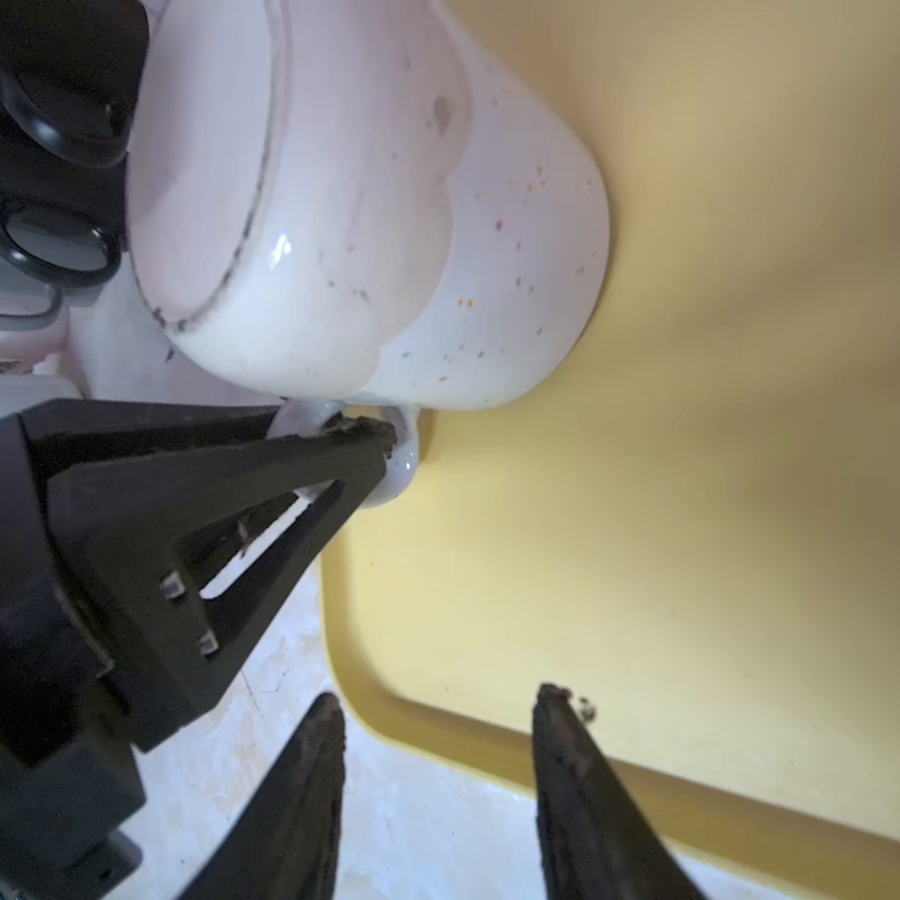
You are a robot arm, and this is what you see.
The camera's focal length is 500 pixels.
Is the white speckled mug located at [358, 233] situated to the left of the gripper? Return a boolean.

True

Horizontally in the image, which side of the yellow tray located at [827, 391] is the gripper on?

Left

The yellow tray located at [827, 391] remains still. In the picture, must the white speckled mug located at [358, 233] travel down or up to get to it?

Down

